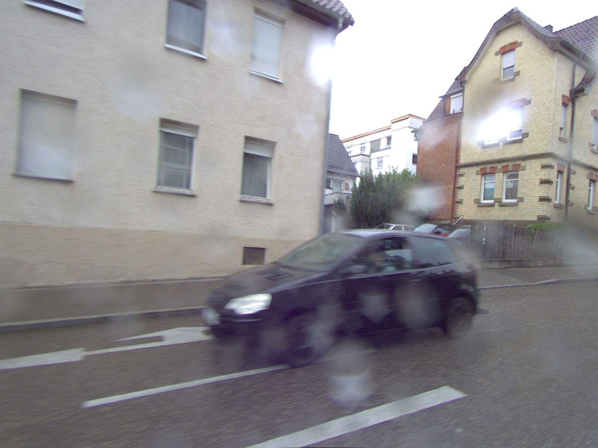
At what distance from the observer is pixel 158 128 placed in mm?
8255

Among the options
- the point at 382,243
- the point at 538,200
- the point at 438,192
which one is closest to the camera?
the point at 382,243

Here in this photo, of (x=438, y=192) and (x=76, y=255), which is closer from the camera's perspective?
(x=76, y=255)

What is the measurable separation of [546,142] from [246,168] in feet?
47.9

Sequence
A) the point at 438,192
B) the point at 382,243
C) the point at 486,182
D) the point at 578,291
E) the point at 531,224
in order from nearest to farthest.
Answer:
1. the point at 382,243
2. the point at 578,291
3. the point at 531,224
4. the point at 486,182
5. the point at 438,192

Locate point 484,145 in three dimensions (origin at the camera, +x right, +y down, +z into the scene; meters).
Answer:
(9.91, -4.02, 18.98)

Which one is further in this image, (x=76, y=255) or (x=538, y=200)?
(x=538, y=200)

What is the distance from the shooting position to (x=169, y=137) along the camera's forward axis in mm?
8711

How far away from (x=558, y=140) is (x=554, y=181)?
6.06 ft

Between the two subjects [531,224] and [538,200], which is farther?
[538,200]

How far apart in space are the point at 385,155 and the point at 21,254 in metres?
39.9

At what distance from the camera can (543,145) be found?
1632 cm

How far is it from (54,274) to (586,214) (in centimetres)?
2229

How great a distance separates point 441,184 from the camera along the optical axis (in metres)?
21.2

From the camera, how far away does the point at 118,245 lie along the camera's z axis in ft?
25.6

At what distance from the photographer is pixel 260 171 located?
977 centimetres

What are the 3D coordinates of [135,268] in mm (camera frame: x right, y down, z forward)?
(-3382, 894, 7931)

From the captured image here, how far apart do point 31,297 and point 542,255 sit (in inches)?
620

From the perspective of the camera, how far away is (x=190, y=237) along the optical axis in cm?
844

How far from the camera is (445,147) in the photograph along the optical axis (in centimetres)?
2130

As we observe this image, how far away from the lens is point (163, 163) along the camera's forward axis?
28.4ft

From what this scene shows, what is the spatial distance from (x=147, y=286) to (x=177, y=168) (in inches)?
105

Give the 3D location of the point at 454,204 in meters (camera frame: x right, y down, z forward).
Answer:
(8.87, -1.06, 20.44)
